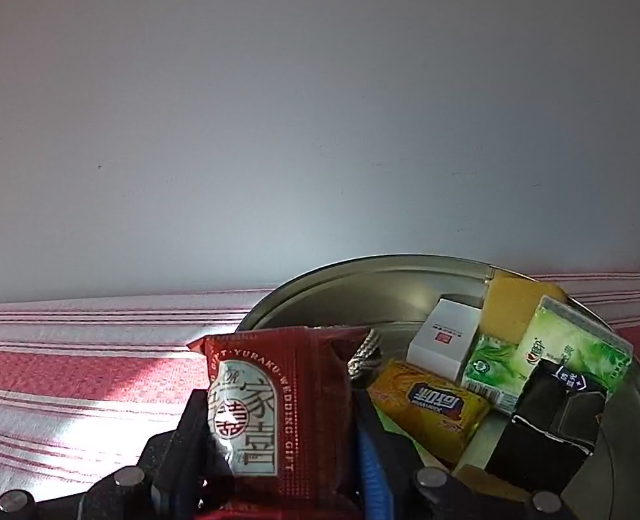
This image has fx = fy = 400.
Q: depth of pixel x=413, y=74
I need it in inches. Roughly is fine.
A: ~13 inches
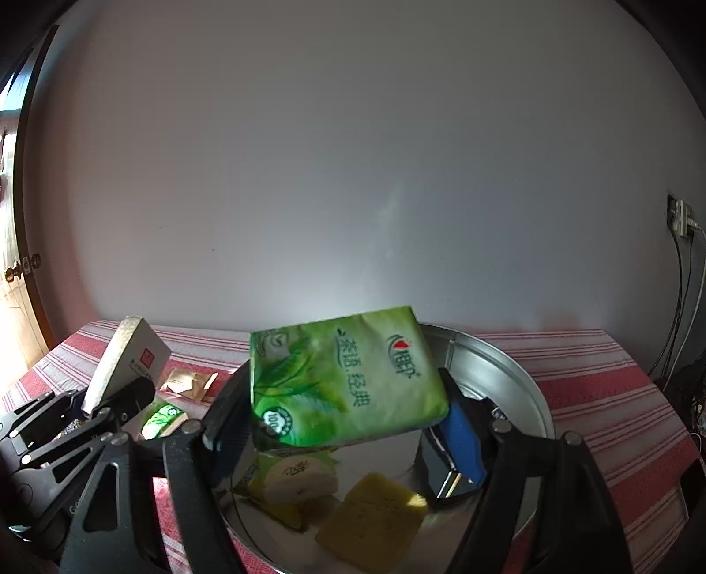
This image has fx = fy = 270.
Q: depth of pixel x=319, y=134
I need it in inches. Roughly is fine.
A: ~11 inches
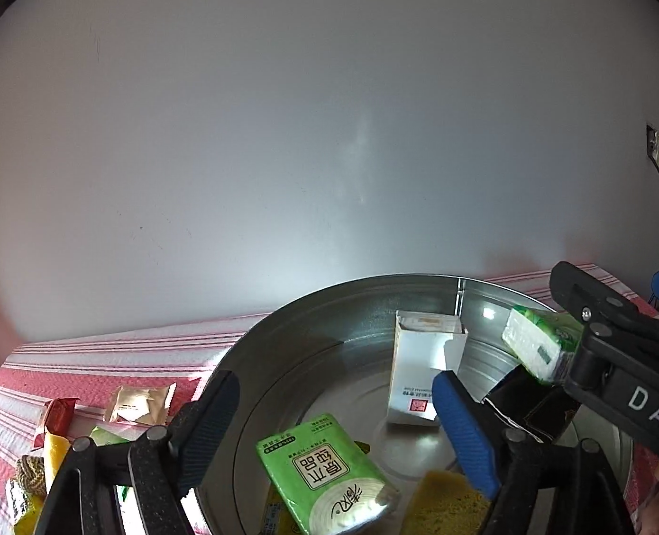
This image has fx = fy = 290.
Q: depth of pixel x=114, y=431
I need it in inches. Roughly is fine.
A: ~7 inches
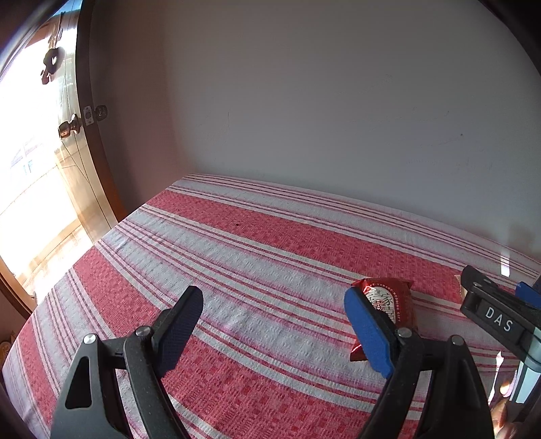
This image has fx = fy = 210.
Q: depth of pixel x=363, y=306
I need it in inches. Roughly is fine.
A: ~4 inches
